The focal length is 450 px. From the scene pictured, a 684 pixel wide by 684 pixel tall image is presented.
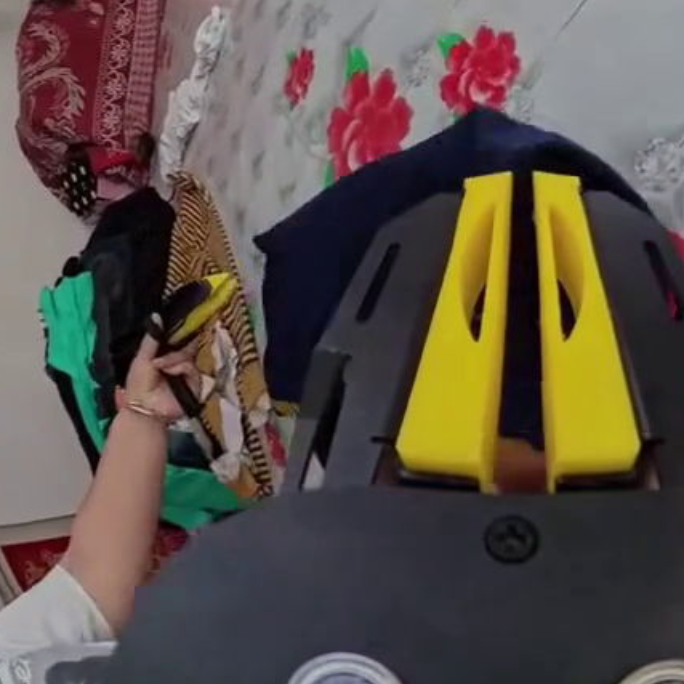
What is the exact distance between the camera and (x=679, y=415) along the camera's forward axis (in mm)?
57

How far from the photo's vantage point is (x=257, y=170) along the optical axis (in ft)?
2.07

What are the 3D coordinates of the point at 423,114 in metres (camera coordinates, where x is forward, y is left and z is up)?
(0.322, -0.058, 0.177)

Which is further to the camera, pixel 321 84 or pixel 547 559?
pixel 321 84

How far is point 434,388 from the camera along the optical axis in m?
0.07

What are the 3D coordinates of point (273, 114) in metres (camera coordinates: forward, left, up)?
(0.565, 0.107, 0.292)

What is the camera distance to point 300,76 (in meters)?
0.49

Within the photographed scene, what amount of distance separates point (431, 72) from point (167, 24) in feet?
4.87

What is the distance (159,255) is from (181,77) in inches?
19.27

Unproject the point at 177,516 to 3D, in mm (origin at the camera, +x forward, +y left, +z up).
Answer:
(1055, 398, -416)

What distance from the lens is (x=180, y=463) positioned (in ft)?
3.27

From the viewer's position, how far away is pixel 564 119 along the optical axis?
0.22 metres

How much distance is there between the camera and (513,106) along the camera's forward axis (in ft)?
0.81

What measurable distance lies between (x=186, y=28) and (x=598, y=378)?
137.0 centimetres

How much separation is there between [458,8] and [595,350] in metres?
0.32

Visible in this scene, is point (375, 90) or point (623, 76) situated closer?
point (623, 76)

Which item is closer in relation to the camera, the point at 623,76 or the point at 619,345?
the point at 619,345

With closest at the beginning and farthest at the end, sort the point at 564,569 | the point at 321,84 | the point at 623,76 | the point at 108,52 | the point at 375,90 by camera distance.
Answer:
the point at 564,569, the point at 623,76, the point at 375,90, the point at 321,84, the point at 108,52

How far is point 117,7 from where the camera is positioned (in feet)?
4.40

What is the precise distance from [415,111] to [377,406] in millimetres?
322

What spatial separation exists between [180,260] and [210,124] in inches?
11.30

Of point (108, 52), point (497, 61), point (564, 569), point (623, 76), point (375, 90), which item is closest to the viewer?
point (564, 569)

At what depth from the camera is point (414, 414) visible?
73mm
